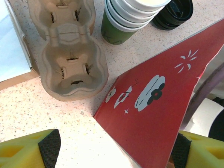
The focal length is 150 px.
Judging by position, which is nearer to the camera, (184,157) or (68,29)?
(184,157)

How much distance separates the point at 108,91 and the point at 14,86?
187 mm

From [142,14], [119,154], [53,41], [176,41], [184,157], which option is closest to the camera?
[184,157]

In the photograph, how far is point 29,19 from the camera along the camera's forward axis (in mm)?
309

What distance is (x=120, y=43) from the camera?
0.326 meters

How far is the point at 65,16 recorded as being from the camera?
280 mm

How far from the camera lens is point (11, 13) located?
0.829ft

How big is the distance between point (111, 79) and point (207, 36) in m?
0.243

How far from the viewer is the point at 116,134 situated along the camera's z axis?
0.475 feet

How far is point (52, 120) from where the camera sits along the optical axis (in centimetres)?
29.3

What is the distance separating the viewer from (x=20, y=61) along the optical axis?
0.236m

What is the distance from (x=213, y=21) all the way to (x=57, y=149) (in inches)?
21.43

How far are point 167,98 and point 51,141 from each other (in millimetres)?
78

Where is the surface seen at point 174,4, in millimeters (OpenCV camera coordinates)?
(152, -193, 352)

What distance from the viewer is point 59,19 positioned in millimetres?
276

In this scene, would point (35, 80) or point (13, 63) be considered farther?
point (35, 80)

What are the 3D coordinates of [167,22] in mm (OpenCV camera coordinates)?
(132, -148, 347)

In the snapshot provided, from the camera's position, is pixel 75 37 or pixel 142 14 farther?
pixel 75 37

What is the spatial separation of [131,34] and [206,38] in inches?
7.56

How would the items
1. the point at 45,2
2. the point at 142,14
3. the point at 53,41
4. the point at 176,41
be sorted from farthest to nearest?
the point at 176,41 > the point at 45,2 > the point at 53,41 > the point at 142,14

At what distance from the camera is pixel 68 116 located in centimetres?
30.2

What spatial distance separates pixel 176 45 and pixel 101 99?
0.217m

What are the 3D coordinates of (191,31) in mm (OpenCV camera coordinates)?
(230, -150, 415)
